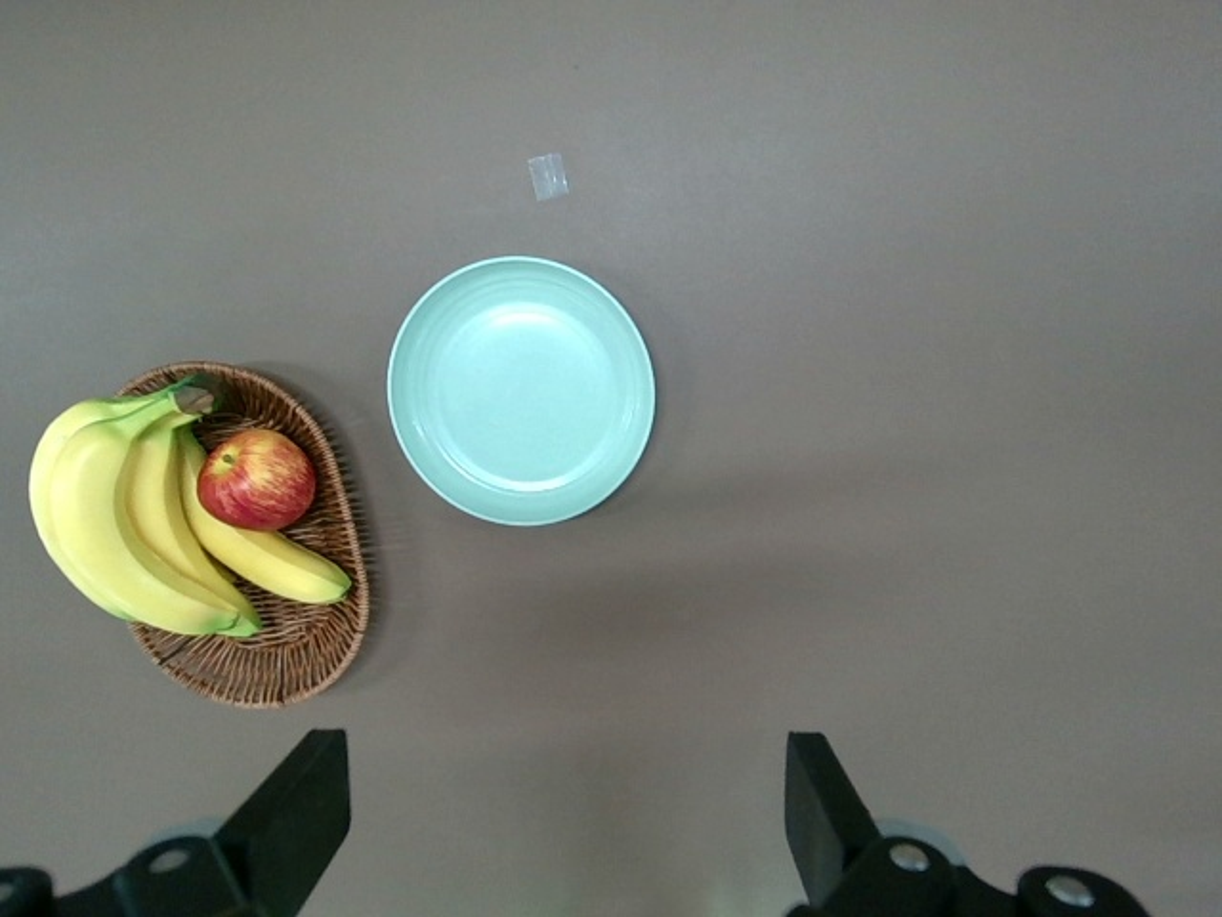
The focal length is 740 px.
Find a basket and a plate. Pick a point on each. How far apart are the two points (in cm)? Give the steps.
Basket: pixel (302, 648), depth: about 60.8 cm
Plate: pixel (520, 381), depth: about 56.0 cm
Offset across the image: about 28.4 cm
Depth offset = 60.8 - 56.0 = 4.8 cm
Straight-line distance = sqrt(offset across the image^2 + depth offset^2) = sqrt(28.4^2 + 4.8^2) = 28.8 cm
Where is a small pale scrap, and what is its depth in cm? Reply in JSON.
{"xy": [548, 176], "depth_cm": 53.5}
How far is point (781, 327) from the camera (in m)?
0.547
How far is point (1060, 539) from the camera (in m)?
0.567
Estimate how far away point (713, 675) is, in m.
0.604
